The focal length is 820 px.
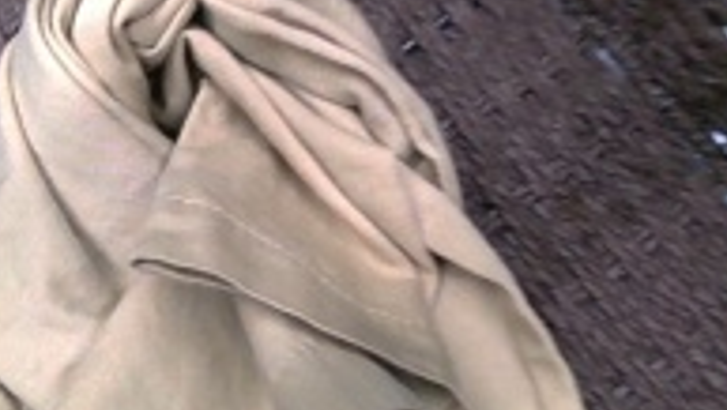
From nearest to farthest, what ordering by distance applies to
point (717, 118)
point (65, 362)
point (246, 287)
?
point (246, 287) < point (65, 362) < point (717, 118)

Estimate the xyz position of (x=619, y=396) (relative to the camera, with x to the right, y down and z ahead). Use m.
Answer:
(0.060, 0.045, 0.199)

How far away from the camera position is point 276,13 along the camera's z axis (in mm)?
178

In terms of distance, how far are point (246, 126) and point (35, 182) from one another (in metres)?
0.05

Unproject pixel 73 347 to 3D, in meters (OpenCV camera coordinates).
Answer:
(-0.061, 0.030, 0.170)

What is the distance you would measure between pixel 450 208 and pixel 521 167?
0.04 metres

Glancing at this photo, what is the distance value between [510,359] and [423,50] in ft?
0.29

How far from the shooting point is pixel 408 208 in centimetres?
17.5

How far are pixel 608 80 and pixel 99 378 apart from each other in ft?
0.46

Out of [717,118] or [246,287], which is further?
[717,118]

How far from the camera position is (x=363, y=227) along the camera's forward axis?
0.17 m

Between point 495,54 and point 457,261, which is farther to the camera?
point 495,54

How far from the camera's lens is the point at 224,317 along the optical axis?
0.569 feet

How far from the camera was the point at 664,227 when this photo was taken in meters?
0.20

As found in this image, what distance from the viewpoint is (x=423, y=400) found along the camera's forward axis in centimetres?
15.2

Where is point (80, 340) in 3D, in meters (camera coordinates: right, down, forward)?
(-0.059, 0.028, 0.170)

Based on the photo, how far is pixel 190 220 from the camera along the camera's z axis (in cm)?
15.4

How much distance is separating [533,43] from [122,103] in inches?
4.17

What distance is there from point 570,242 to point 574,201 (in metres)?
0.01

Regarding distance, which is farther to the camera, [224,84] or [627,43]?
[627,43]

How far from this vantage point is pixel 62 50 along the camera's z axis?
0.582 feet

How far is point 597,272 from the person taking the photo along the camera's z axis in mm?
204

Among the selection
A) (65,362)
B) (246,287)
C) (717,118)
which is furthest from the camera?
(717,118)
